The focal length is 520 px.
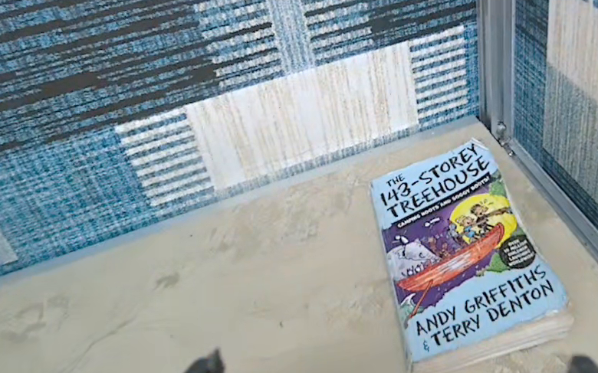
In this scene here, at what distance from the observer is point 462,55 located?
0.589 metres

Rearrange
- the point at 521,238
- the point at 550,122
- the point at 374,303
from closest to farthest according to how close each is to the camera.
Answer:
the point at 521,238
the point at 374,303
the point at 550,122

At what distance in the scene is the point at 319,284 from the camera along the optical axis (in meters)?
0.498

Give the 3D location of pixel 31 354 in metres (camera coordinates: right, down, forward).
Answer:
(-0.225, 0.131, 0.530)

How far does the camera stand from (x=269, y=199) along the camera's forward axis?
594mm

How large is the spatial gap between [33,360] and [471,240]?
39.2cm

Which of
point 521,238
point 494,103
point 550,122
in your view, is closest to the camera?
point 521,238

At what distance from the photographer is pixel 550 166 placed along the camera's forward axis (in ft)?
1.852

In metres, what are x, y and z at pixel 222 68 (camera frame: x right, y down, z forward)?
(-0.076, -0.118, 0.554)

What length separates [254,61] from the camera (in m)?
0.555

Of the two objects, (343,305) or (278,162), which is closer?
(343,305)

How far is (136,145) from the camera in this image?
1.926 feet

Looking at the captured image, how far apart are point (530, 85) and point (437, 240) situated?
223 mm

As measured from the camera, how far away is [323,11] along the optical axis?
0.533m

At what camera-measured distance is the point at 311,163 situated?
2.104 ft

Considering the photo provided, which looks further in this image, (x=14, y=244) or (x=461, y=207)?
(x=14, y=244)

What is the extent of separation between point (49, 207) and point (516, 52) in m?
0.534

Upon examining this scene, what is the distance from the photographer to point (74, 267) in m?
0.594

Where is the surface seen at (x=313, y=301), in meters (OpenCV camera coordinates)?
(0.018, 0.093, 0.485)

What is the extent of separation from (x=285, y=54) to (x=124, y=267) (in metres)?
0.257

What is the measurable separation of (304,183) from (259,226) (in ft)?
0.229

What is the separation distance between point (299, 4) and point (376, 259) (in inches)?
9.93

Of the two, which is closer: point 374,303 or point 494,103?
point 374,303
